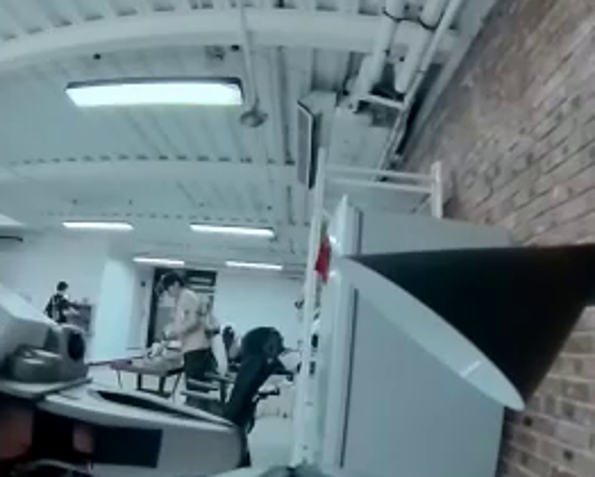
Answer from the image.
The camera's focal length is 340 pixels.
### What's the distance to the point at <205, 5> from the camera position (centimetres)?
185.2 cm.

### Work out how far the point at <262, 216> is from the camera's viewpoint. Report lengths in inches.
153.9 in.

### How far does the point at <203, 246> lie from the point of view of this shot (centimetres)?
399.9 cm.

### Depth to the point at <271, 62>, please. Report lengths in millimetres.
2292 mm.

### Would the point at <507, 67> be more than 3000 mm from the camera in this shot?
No.

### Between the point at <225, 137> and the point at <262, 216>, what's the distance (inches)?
40.6 in.

